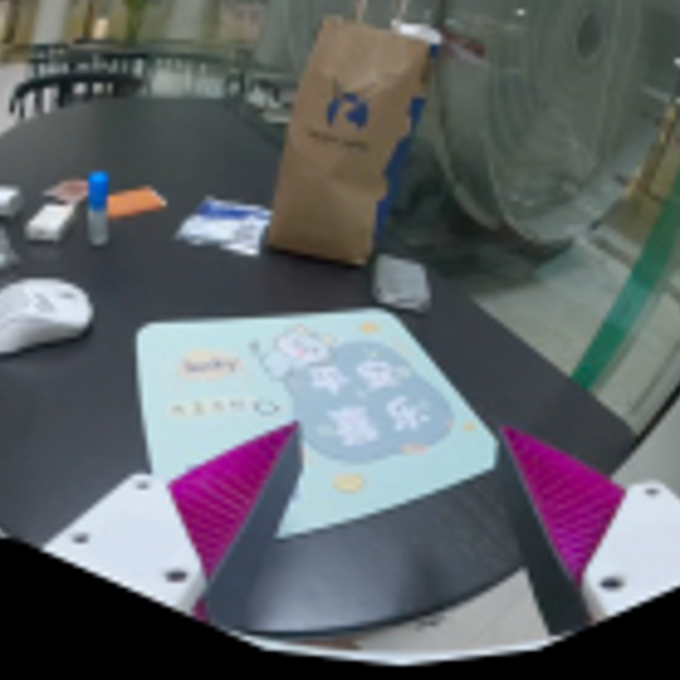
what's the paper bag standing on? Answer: the dark table
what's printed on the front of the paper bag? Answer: it has a blue logo with a line of small dark text below it.
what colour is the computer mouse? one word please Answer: white
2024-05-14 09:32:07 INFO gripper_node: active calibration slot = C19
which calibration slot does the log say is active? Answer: slot C19
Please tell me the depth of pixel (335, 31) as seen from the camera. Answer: about 0.371 m
